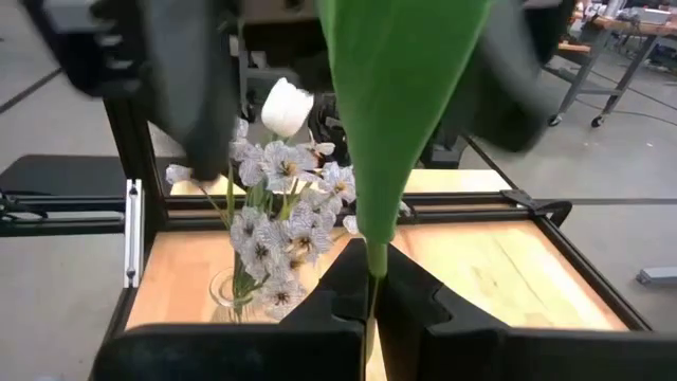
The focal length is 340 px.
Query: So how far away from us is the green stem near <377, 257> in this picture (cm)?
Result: 8.9
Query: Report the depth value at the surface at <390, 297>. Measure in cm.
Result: 8.0
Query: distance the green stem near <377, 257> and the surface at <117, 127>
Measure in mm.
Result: 469
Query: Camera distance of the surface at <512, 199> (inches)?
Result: 28.5
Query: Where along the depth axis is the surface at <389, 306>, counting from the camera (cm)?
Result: 8.2
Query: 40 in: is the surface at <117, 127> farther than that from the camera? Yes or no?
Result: no
